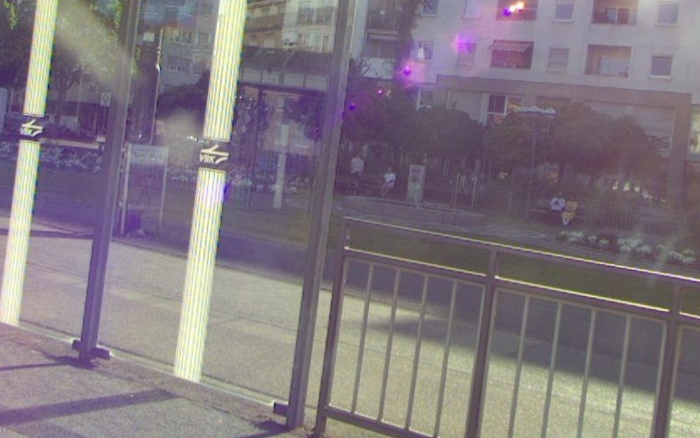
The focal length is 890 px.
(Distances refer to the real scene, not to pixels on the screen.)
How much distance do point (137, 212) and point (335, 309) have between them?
15.3 feet

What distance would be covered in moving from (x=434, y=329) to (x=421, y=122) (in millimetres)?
33395

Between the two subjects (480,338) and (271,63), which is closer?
(480,338)

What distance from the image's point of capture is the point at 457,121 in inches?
1900

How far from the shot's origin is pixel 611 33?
5108 cm

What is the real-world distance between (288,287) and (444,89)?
4656 centimetres

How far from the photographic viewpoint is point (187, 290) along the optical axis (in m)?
8.37

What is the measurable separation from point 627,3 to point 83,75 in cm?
4450

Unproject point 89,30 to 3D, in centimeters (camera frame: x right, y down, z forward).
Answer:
(-2258, -1571, 7502)

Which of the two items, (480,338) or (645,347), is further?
(645,347)

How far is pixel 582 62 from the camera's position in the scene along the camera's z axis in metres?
51.8

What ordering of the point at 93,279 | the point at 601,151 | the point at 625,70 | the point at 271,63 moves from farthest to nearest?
the point at 625,70 > the point at 601,151 > the point at 271,63 > the point at 93,279

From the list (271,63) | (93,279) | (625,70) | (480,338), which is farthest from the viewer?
(625,70)

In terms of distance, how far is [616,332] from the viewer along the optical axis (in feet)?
33.0

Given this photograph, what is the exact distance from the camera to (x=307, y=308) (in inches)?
339

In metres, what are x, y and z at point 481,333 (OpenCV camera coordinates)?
(1.28, 1.07, 8.99)

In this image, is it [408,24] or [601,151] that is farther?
[408,24]

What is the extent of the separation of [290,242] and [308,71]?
68.7 ft

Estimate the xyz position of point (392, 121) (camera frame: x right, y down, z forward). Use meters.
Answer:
(1.89, -4.18, 39.75)

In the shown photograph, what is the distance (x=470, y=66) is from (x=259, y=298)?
157 ft

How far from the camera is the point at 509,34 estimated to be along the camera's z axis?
5360cm

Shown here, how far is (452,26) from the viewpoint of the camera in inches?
2173

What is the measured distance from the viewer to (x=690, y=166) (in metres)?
49.7
